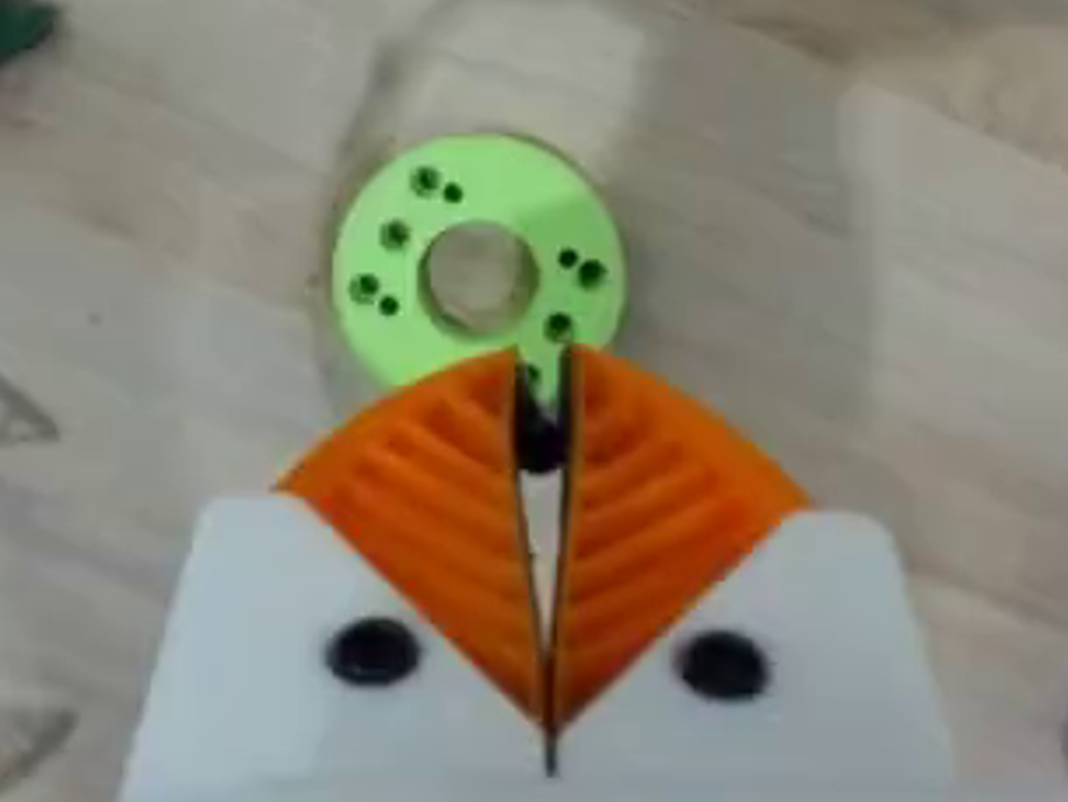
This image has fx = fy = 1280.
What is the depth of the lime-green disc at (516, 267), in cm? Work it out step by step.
True size ≈ 8.7 cm
Edges: (339, 251), (625, 277)
Size in pixels = √((625 − 339)² + (277 − 251)²) = 287 px
Depth = focal length × true size ÷ size in pixels = 1280 × 8.7 ÷ 287 = 38.8 cm
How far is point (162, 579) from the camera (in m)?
0.433
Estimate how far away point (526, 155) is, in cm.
38.2
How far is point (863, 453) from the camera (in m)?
0.421
